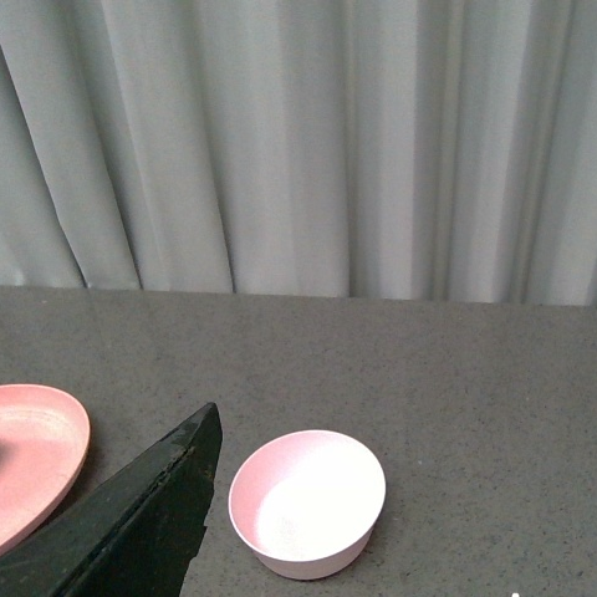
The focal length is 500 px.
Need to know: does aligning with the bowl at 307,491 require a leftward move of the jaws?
yep
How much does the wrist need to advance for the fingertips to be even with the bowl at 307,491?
Looks like 22.0 centimeters.
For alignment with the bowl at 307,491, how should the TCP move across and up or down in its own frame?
Shift 6.7 centimeters left and 29.4 centimeters down.
